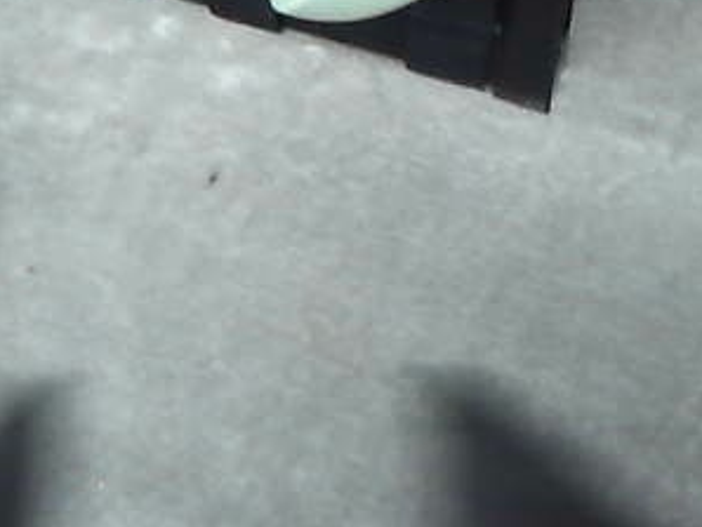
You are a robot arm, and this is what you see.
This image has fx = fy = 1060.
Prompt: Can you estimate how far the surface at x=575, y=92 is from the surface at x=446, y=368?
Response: 8.5cm

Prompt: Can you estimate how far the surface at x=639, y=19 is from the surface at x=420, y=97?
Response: 6.4cm

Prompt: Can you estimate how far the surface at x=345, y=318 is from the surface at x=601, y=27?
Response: 11.0cm

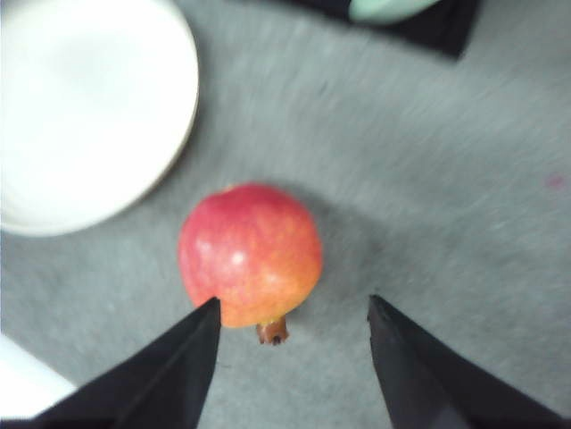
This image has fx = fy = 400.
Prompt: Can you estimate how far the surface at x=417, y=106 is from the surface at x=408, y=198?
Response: 6.4cm

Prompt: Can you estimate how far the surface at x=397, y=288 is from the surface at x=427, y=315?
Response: 2.3cm

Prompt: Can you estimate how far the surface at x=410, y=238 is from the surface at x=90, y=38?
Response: 29.2cm

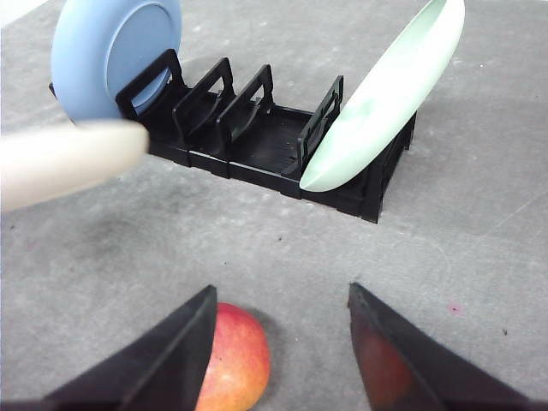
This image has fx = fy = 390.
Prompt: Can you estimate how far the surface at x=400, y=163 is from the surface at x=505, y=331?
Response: 18.7cm

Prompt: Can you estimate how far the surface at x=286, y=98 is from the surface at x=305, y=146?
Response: 17.2cm

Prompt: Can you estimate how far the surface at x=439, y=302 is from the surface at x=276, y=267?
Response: 13.7cm

